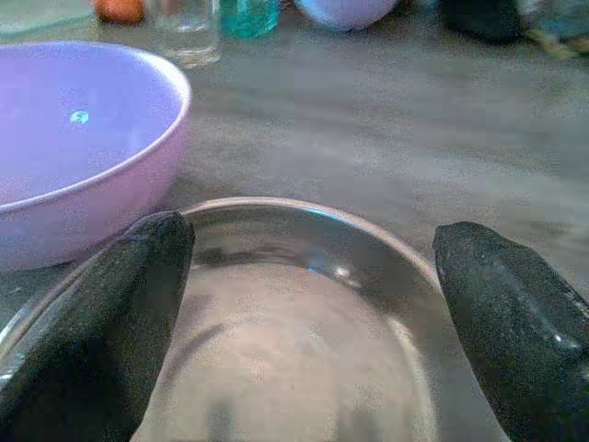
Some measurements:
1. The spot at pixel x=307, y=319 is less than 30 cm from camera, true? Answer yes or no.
yes
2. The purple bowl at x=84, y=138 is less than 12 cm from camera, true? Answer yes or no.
no
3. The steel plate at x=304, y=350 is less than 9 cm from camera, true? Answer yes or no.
no
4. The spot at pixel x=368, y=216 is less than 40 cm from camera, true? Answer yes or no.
yes
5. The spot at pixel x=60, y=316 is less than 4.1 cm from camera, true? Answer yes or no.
no
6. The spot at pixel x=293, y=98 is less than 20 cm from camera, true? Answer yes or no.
no
